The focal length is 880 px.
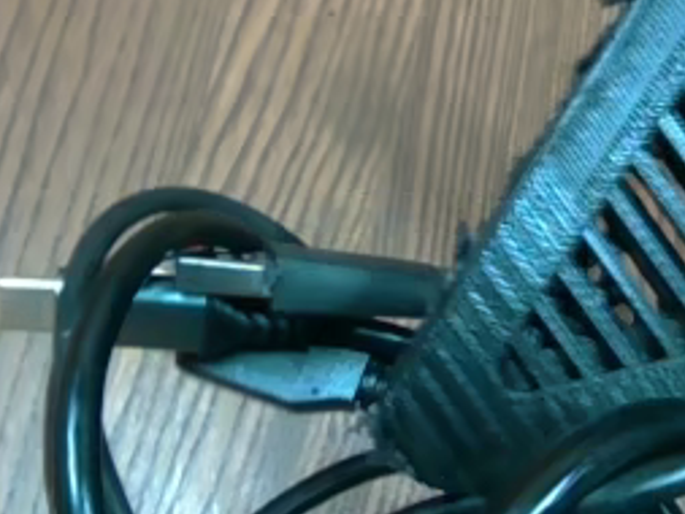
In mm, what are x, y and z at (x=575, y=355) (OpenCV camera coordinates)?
(29, 12, 106)

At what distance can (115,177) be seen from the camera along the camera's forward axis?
1.069ft

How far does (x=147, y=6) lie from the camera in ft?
1.171

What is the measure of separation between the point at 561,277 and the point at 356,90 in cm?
24.9

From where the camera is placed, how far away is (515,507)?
0.084 meters

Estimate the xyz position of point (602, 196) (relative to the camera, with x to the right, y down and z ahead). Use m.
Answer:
(0.031, -0.007, 0.102)

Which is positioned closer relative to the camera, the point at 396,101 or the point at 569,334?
the point at 569,334

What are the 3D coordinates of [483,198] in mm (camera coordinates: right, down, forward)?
(53, -21, 327)

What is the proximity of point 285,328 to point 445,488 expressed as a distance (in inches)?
1.25

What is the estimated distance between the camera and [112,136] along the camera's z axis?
0.333 m

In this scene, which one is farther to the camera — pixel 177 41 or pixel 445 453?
pixel 177 41

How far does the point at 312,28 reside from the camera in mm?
356

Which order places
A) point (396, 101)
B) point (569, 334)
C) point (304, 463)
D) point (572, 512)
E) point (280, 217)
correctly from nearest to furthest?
1. point (572, 512)
2. point (569, 334)
3. point (304, 463)
4. point (280, 217)
5. point (396, 101)

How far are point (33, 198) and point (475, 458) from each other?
0.822 ft

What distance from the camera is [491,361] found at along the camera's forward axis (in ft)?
0.351

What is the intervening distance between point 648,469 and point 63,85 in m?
0.298

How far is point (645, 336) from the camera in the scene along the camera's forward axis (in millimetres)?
104

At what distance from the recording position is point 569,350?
10.6cm

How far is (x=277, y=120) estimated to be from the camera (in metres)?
0.338

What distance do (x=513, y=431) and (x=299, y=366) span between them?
0.110 feet

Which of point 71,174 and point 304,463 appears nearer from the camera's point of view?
point 304,463

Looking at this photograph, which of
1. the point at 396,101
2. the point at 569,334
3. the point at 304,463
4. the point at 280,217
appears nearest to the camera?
the point at 569,334

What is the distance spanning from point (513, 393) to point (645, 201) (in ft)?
0.092
